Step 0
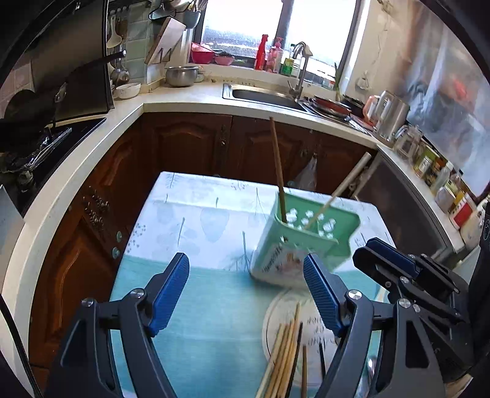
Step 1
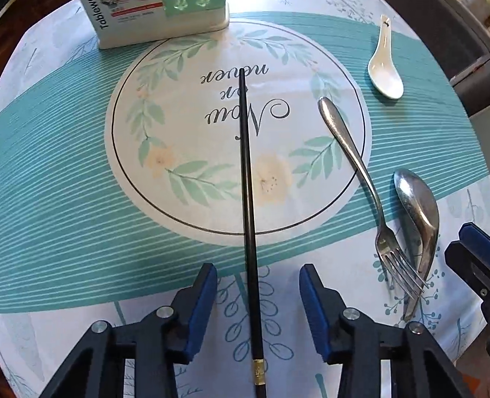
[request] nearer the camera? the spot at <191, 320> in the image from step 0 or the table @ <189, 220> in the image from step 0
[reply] The spot at <191, 320> in the image from step 0.
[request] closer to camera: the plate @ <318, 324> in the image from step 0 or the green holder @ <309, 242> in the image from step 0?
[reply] The green holder.
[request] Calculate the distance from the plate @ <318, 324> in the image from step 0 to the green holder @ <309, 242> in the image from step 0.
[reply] 6.4 inches.
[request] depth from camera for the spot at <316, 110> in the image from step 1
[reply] 5.9 inches.
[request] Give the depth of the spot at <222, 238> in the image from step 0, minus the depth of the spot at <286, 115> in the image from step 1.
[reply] 7.3 inches.
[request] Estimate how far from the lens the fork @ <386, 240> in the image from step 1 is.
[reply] 5.2 inches.
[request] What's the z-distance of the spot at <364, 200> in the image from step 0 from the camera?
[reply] 33.1 inches.
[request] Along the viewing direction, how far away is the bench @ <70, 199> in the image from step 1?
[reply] 4.8 inches.
